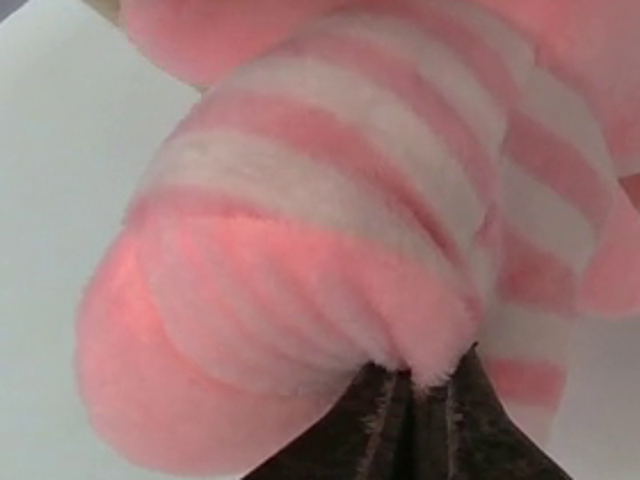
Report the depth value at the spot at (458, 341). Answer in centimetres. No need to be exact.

13 cm

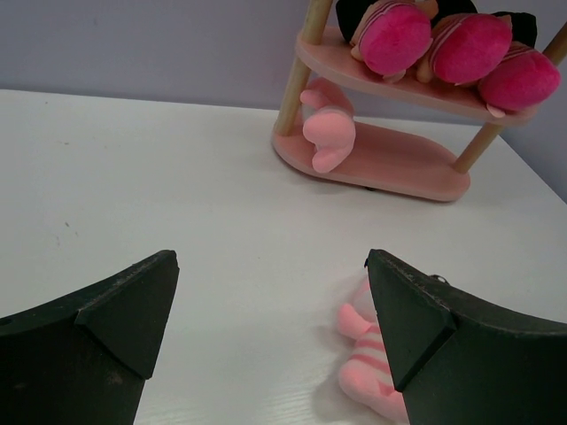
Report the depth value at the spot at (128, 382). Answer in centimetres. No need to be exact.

10 cm

